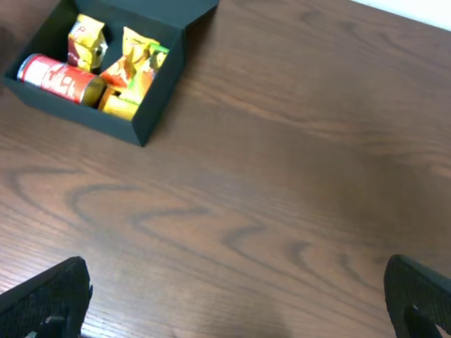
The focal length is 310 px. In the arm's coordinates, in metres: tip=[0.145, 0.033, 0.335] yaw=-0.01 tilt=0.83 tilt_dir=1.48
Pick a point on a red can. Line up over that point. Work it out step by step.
Red can: pixel (58, 78)
Spot straight below the gripper: (208, 290)
Gap right in the picture ≈ -0.224 m
Gap up in the picture ≈ 0.274 m
Picture right, in the arm's axes = (cos(yaw), sin(yaw)) = (cos(-0.01), sin(-0.01)) = (1.000, -0.010)
Picture up, in the arm's axes = (-sin(yaw), cos(yaw)) = (0.010, 1.000)
Move = gap right × picture right + gap up × picture up = -0.224 × (1.000, -0.010) + 0.274 × (0.010, 1.000) = (-0.221, 0.276) m
New position = tip + move = (0.145, 0.033) + (-0.221, 0.276) = (-0.076, 0.309) m
Distance to move = √((-0.221)² + 0.276²) = 0.354 m
Lined up before the move (within 0.02 m)? 0.354 ≥ 0.02, so no
